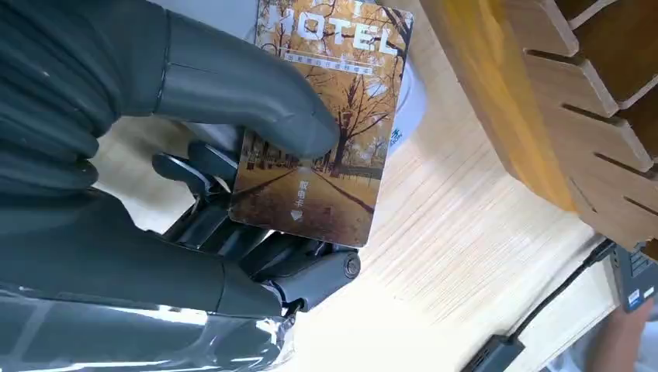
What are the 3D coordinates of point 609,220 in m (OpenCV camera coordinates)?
(0.142, 0.016, 0.168)

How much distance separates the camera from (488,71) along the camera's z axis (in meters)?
0.163

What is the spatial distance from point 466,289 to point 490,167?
11.6 centimetres

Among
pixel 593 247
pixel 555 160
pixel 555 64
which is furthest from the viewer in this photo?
pixel 593 247

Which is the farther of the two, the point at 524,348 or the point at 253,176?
the point at 524,348

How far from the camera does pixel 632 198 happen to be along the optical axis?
0.137m

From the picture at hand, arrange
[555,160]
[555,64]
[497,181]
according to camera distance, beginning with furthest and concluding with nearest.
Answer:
[497,181]
[555,160]
[555,64]

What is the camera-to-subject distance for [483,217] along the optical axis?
0.859 ft

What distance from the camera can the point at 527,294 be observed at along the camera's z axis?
1.095ft

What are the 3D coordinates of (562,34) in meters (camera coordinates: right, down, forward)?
(0.074, -0.049, 0.105)

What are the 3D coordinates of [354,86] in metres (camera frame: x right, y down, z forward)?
(0.009, -0.038, 0.125)

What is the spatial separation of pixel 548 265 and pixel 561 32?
0.288 meters

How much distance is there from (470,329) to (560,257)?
0.113 meters

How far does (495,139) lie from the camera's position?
0.219m

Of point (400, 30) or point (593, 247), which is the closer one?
point (400, 30)

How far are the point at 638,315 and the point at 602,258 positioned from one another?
0.582 ft

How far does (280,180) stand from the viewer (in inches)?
5.11

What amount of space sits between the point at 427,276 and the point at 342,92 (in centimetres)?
19.0

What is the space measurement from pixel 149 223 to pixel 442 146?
0.614ft

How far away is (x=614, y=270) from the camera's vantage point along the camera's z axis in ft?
1.213

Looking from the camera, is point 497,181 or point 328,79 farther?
point 497,181

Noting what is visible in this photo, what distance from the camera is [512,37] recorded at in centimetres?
12.8

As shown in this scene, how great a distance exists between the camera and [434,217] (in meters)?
0.242
